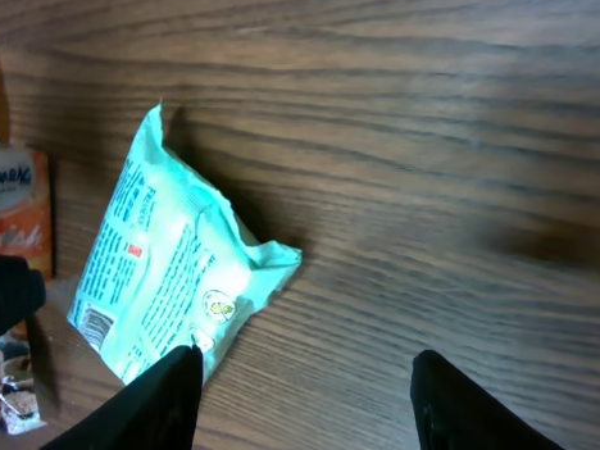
With respect to the green wipes pack, the fingertips show up on the right side of the frame.
For the barcode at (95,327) to line up with the gripper, a person would need to move it in this view to the right.
